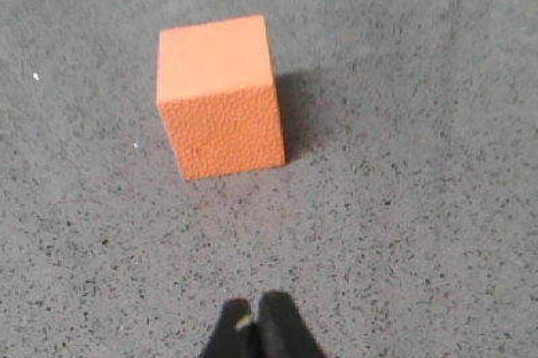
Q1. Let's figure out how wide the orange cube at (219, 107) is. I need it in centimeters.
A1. 5.9 cm

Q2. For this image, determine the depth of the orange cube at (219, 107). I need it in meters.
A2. 0.332 m

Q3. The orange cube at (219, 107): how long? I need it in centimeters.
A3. 8.3 cm

